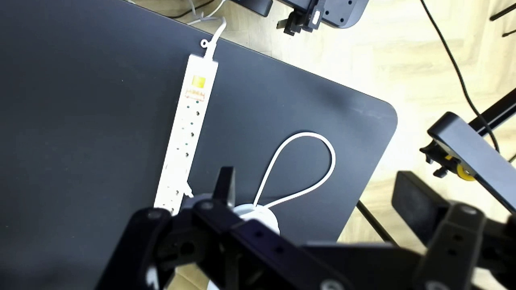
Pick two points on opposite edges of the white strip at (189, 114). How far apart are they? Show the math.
Physical span ≈ 5.2 cm
Endpoints: (175, 111), (204, 118)
Apparent span = √((204 − 175)² + (118 − 111)²) = 30 px
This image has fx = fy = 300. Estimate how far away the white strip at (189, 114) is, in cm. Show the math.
Depth = focal length × physical span / apparent span = 300 × 5.2 / 30 = 52.0 cm
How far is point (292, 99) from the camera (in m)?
0.582
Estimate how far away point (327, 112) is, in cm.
60.3
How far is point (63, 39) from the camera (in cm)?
48.9
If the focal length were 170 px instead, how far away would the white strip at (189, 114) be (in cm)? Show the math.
Depth = focal length × physical span / apparent span = 170 × 5.2 / 30 = 29.5 cm
